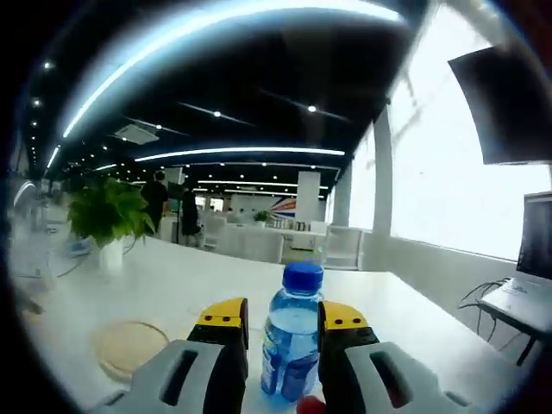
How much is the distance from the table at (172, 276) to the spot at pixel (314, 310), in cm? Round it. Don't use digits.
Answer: Sixty-one centimetres
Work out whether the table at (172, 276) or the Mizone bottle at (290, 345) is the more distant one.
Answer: The table
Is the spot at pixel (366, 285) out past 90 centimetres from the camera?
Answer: No
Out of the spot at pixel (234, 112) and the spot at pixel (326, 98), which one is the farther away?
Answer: The spot at pixel (234, 112)
